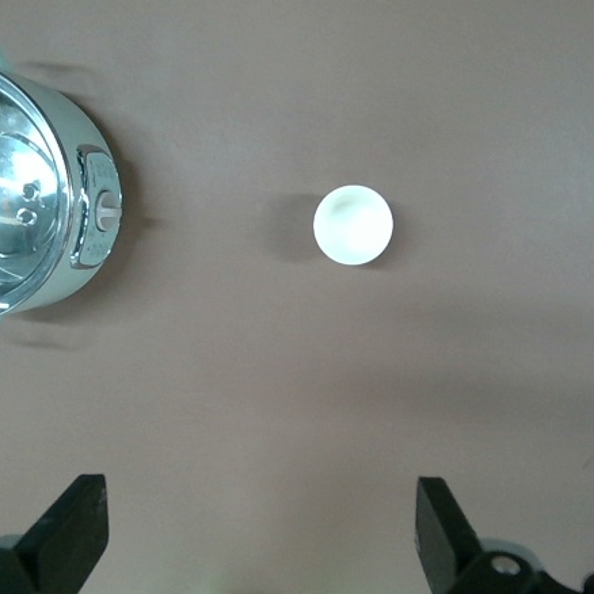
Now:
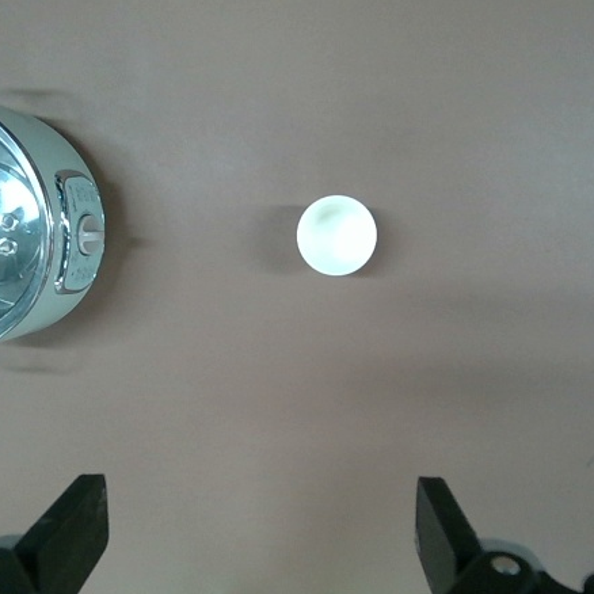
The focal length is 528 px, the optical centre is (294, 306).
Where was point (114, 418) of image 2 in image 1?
[118, 397]
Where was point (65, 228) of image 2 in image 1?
[84, 203]
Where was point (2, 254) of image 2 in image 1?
[20, 224]
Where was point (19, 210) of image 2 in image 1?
[37, 183]
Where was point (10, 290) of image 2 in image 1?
[21, 263]
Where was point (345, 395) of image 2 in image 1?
[349, 385]
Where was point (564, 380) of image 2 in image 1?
[566, 381]
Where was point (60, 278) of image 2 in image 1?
[76, 253]
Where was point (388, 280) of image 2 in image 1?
[399, 273]
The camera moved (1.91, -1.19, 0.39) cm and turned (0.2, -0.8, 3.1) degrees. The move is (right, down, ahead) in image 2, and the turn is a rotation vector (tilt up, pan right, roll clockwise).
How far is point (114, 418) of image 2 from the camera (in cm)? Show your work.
Same point in image 1: (118, 397)
Lens distortion: small
With the camera's turn undone = (118, 397) rotated by (-0.2, 0.8, -3.1) degrees = (131, 408)
Disparity in x = 131 − 114 = 17 px
Pixels from centre = 131 − 294 = -163 px
Depth = (focal length × move right − pixels from centre × move ahead) / disparity = (528 × 1.91 − (-163) × 0.39) / 17 = (1008.48 − (-63.57)) / 17 = 1072.05 / 17 = 63.1 cm
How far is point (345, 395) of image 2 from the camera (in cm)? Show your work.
Same point in image 1: (349, 385)
Lens distortion: small
With the camera's turn undone = (349, 385) rotated by (-0.2, 0.8, -3.1) degrees = (361, 384)
Disparity in x = 361 − 345 = 16 px
Pixels from centre = 361 − 294 = 67 px
Depth = (focal length × move right − pixels from centre × move ahead) / disparity = (528 × 1.91 − 67 × 0.39) / 16 = (1008.48 − 26.13) / 16 = 982.35 / 16 = 61.4 cm
